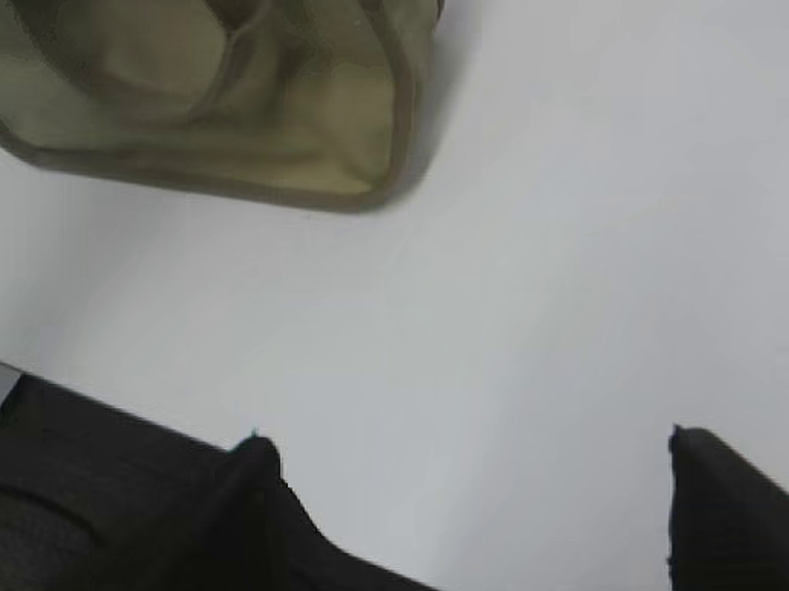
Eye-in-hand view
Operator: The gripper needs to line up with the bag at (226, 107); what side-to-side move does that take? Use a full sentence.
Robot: Relative to the jaws, the side-to-side position of the bag at (226, 107) is 0.126 meters left.
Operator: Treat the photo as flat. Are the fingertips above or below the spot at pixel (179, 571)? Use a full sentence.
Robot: The fingertips appear above the spot at pixel (179, 571) in the photo.
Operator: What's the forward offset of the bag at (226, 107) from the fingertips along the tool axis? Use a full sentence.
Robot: The forward offset of the bag at (226, 107) from the gripper's fingertips along the approach axis is 0.310 meters.
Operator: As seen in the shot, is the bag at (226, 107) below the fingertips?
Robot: No.
